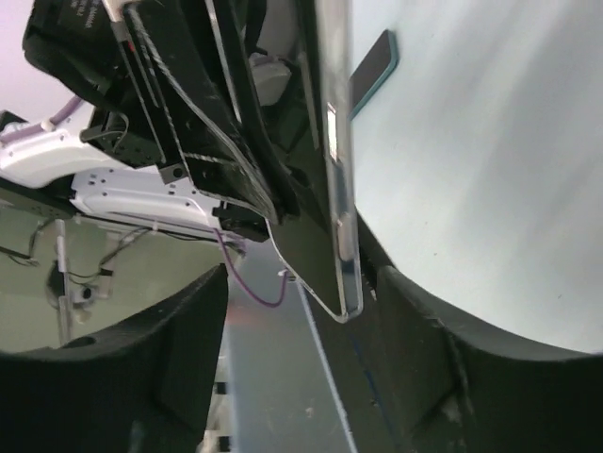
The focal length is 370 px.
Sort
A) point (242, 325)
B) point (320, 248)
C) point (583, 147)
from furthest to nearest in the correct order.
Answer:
point (242, 325)
point (583, 147)
point (320, 248)

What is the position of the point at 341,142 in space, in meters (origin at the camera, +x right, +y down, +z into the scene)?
(0.011, -0.027, 0.114)

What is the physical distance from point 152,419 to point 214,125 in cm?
13.3

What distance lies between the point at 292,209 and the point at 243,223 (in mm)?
345

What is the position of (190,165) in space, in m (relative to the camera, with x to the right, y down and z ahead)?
(-0.066, -0.036, 0.211)

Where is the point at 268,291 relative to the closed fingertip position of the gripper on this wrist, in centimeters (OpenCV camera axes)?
(-7.1, 10.2, 55.8)

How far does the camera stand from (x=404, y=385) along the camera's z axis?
0.354ft

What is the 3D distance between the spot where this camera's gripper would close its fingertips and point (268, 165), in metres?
0.05

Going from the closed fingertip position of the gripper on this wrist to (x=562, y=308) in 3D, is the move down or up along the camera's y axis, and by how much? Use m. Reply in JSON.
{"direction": "down", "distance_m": 0.032}

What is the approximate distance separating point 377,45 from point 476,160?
271mm

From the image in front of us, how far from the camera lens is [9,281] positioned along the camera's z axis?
0.85 m

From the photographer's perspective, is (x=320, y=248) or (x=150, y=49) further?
(x=150, y=49)

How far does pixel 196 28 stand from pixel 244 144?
2.66 inches

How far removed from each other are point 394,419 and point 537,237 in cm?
20.0

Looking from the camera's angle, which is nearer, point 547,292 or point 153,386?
point 153,386

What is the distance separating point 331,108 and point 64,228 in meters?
0.81

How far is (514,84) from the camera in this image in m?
0.29

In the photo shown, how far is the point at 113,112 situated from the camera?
0.29 meters

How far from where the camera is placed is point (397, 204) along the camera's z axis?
0.40 m

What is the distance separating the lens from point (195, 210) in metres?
0.50

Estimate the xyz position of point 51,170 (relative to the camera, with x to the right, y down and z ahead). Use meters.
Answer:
(-0.279, -0.064, 0.400)

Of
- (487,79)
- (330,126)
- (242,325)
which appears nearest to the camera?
(330,126)

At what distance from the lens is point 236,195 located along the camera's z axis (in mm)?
198

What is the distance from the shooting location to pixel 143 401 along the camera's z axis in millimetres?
71

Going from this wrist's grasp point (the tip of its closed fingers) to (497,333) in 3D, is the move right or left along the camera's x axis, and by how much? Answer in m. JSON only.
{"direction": "right", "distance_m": 0.043}

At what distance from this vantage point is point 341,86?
0.11 m

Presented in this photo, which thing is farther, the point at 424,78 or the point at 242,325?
the point at 242,325
